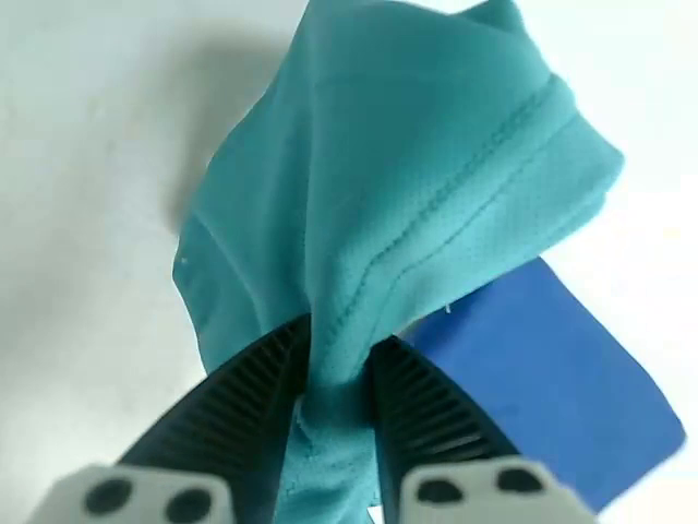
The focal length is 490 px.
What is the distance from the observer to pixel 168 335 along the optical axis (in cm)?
24.7

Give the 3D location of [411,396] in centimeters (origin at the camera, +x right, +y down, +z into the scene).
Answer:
(1.1, 2.8, 10.3)

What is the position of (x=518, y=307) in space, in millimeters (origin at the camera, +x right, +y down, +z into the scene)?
(87, 24, 269)

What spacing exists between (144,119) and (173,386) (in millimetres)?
132

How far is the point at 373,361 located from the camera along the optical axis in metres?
0.119

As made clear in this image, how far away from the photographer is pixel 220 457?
0.084m

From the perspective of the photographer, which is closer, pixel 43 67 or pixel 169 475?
pixel 169 475

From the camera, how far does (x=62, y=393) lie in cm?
24.1

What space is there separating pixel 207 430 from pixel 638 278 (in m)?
0.283

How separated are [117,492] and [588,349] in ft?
0.890

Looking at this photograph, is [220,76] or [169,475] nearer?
[169,475]

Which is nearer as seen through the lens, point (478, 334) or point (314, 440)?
point (314, 440)

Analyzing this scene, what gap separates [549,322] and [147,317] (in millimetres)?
213

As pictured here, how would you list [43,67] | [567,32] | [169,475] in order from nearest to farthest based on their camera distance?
[169,475]
[43,67]
[567,32]

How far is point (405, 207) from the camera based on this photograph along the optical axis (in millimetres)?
108

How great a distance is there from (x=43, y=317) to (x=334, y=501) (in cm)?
17.8

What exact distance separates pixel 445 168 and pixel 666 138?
24.6cm

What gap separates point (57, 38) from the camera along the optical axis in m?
0.222

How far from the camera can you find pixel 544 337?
0.276 m

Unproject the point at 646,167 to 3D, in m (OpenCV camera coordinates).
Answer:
(0.166, -0.055, 0.286)

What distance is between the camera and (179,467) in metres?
0.080

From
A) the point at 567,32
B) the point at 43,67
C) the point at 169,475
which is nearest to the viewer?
the point at 169,475

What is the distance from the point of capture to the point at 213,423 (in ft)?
0.299
